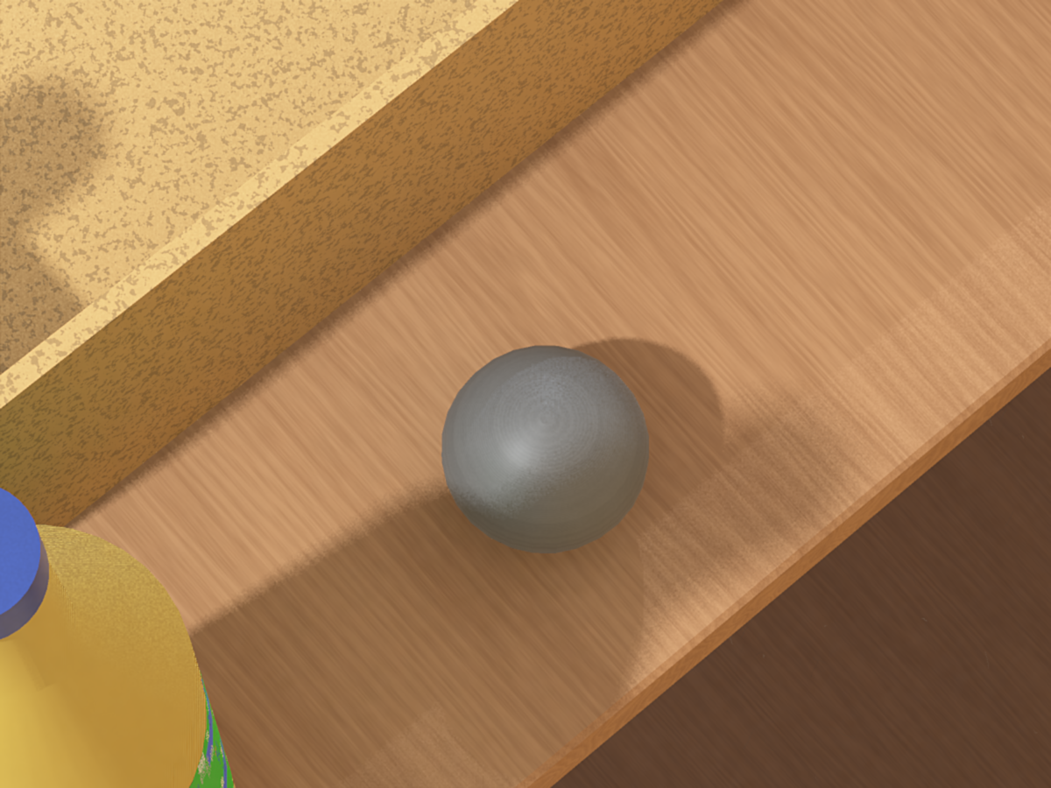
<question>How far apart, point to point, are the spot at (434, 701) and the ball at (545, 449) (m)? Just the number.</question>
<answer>0.084</answer>
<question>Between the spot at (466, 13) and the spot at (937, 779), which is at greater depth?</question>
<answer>spot at (937, 779)</answer>
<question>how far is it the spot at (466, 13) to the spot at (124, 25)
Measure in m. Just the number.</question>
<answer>0.160</answer>
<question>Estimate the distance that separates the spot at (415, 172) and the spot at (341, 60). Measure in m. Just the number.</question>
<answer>0.079</answer>
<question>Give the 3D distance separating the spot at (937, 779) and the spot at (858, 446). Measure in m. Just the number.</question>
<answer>0.644</answer>
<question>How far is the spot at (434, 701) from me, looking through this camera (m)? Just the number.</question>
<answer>1.144</answer>
